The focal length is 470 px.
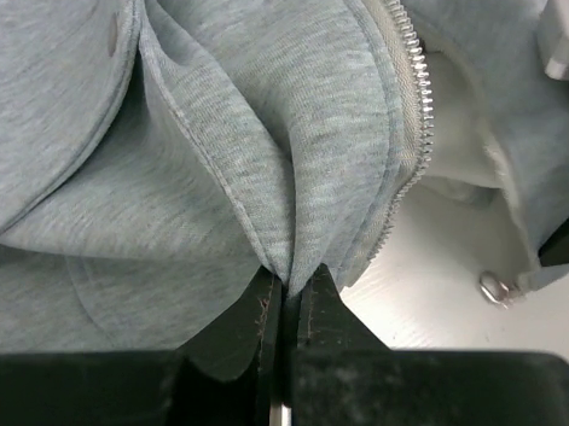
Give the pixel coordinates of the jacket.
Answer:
(170, 104)

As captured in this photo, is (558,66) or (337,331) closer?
(337,331)

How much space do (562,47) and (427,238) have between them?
0.16 meters

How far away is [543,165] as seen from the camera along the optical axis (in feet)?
0.83

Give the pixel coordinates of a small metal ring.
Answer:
(494, 286)

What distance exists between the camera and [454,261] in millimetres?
343

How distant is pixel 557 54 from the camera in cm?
21.1

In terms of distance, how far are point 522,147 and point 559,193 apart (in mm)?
39

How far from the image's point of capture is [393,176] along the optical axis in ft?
0.46

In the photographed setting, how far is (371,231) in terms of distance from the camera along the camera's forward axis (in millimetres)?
145

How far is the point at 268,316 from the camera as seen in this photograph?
0.10 metres

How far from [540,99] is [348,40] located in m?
0.16

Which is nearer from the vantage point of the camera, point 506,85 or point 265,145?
point 265,145

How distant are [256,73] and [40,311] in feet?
0.54

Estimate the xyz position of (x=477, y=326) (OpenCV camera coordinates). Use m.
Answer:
(0.144, 0.084, 0.341)

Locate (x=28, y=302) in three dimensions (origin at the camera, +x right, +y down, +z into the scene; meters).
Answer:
(-0.118, 0.041, 0.226)

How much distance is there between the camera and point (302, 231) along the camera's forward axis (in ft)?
0.41

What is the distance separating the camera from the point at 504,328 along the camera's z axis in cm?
34.8

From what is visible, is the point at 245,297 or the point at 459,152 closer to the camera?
the point at 245,297
